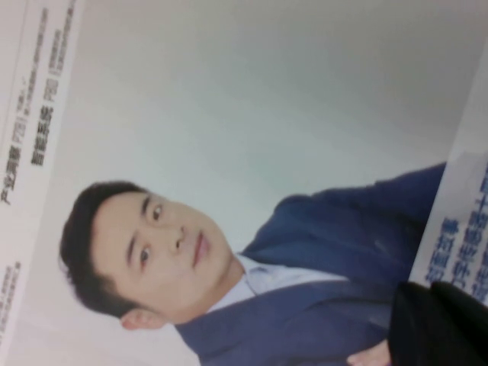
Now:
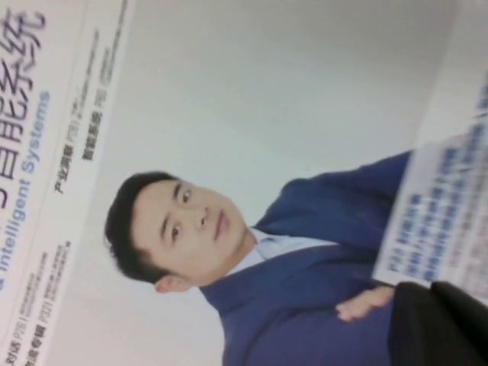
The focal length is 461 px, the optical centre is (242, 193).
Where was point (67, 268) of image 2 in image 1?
[17, 293]
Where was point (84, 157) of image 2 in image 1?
[33, 161]
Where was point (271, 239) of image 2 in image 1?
[263, 269]
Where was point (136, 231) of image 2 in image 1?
[98, 253]
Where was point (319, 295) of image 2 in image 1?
[323, 342]
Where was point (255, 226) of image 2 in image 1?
[243, 253]
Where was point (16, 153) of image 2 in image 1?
out of view
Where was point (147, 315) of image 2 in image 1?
[113, 355]
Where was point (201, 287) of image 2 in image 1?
[177, 325]
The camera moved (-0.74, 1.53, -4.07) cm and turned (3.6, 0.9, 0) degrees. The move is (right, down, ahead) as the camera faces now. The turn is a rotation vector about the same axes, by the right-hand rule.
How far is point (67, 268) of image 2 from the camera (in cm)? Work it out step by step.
In image 1: (17, 293)
Lens distortion: small
Without the rotation = (17, 293) rotated by (-3.6, -0.9, 0) degrees = (4, 325)
Disparity in x = 4 - 67 = -63 px
Pixels from centre = 4 - 242 = -238 px
Depth = (focal length * move right - pixels from centre * move ahead) / disparity = (461 * (-0.74) - (-238) * (-4.07)) / (-63) = (-341.14 - 968.66) / (-63) = -1309.8 / (-63) = 20.8 cm
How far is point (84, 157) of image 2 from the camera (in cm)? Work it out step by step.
In image 1: (33, 161)
Lens distortion: small
Without the rotation = (33, 161) rotated by (-3.6, -0.9, 0) degrees = (25, 190)
Disparity in x = 25 - 84 = -59 px
Pixels from centre = 25 - 242 = -217 px
Depth = (focal length * move right - pixels from centre * move ahead) / disparity = (461 * (-0.74) - (-217) * (-4.07)) / (-59) = (-341.14 - 883.19) / (-59) = -1224.33 / (-59) = 20.8 cm
